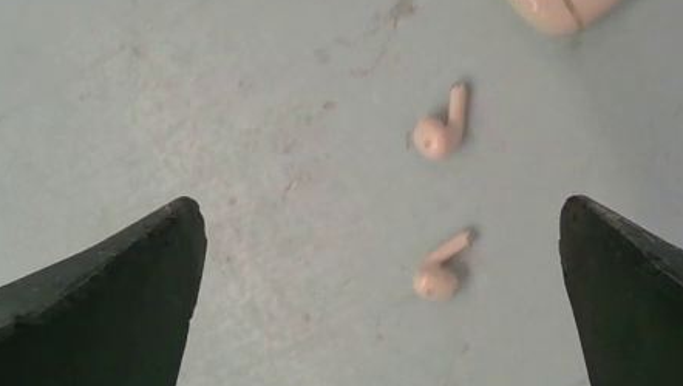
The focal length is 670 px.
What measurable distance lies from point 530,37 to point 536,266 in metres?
0.092

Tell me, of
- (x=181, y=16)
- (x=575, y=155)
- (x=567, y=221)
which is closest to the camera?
(x=567, y=221)

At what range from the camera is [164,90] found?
307mm

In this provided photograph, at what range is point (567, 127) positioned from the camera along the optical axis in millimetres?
258

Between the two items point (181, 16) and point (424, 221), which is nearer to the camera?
point (424, 221)

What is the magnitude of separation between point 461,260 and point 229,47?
0.137 meters

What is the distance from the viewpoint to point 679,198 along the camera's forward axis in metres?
0.250

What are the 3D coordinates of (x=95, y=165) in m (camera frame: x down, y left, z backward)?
(-0.013, 0.116, -0.322)

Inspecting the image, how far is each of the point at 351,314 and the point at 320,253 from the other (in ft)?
0.095

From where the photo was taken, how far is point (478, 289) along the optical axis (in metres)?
0.277

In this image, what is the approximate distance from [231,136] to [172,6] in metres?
0.066

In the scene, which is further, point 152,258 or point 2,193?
point 2,193

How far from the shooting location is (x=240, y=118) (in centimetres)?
29.8

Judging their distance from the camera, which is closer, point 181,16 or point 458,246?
point 458,246

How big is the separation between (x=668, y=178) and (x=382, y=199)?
114 mm

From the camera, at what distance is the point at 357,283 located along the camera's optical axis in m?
0.291

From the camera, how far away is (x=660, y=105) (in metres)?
0.248

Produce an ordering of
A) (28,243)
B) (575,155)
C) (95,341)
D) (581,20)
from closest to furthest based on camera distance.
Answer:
(95,341)
(581,20)
(575,155)
(28,243)

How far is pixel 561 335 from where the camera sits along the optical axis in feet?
0.884

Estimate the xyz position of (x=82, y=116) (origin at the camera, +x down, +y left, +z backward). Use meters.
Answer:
(-0.037, 0.122, -0.321)

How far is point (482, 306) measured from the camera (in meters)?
0.277

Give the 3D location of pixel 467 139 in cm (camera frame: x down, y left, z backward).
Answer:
(-2.2, -5.2, -27.0)

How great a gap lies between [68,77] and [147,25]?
4.9 centimetres
